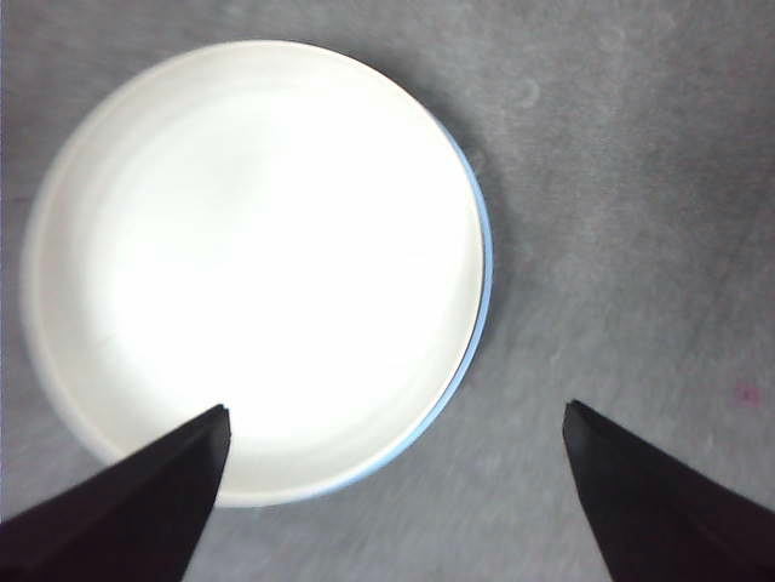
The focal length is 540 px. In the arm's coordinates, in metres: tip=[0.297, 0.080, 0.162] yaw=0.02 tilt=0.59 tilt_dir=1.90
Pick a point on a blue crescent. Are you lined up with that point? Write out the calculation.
Blue crescent: pixel (487, 272)
Spot straight below the gripper: (455, 408)
Error right in the picture ~ 0.016 m
Error up in the picture ~ 0.059 m
Picture right, in the arm's axes = (cos(yaw), sin(yaw)) = (cos(0.02), sin(0.02)) = (1.000, 0.020)
Picture up, in the arm's axes = (-sin(yaw), cos(yaw)) = (-0.020, 1.000)
Move = error right * picture right + error up * picture up = 0.016 * (1.000, 0.020) + 0.059 * (-0.020, 1.000) = (0.015, 0.059) m
Target = tip + move = (0.297, 0.080) + (0.015, 0.059) = (0.312, 0.139) m
Distance to move = sqrt(0.015**2 + 0.059**2) = 0.061 m
Lined up (within 0.02 m)? 0.061 >= 0.02, so no
